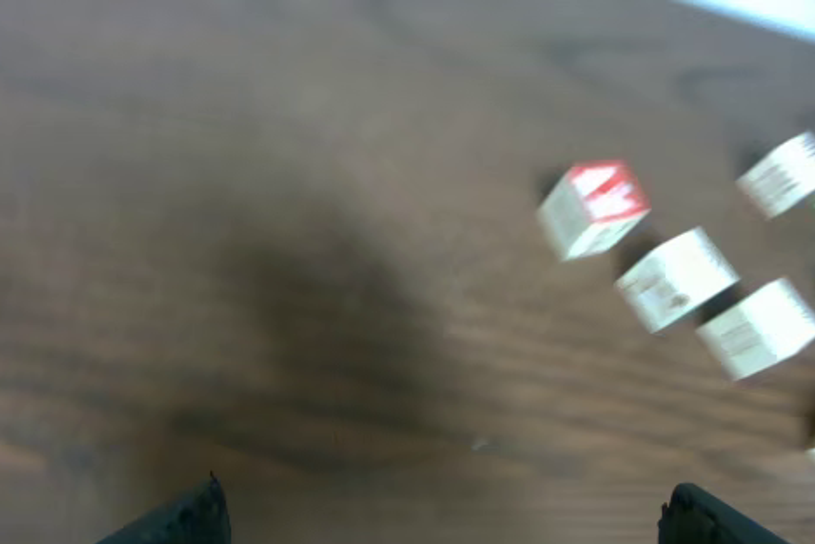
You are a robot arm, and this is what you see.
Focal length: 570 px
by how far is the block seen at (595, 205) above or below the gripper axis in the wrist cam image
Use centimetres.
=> Up by 0.6 centimetres
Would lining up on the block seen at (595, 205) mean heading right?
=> Yes
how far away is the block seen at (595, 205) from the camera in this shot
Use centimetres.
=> Approx. 24.7 centimetres
